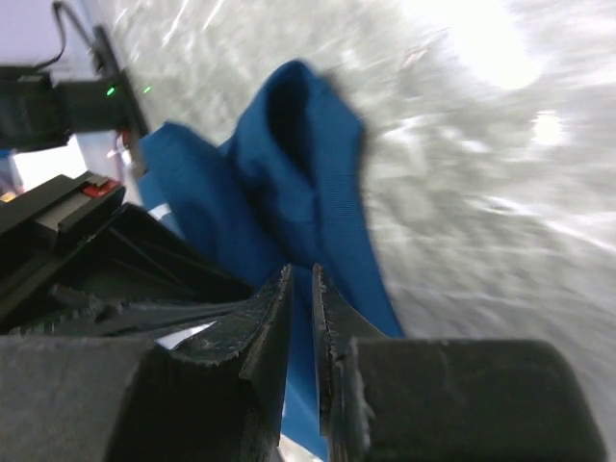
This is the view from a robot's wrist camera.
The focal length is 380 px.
Between the spot at pixel <308, 57> and the spot at pixel <218, 64>, the object deeper in the scene is the spot at pixel <218, 64>.
From the spot at pixel <68, 321> to the spot at pixel <182, 115> it is 25.3 cm.
The direct distance between the spot at pixel <256, 108> and the spot at pixel <435, 321> works out to 13.2 cm.
The actual distance between the spot at pixel <535, 46> and the spot at pixel <218, 64> is close to 21.4 cm.
Seen from the camera, of the spot at pixel <535, 46> and the spot at pixel <182, 115> the further one is the spot at pixel <182, 115>.
Between the spot at pixel <435, 321> and the spot at pixel <68, 321>, the one closer to the camera is the spot at pixel <68, 321>.
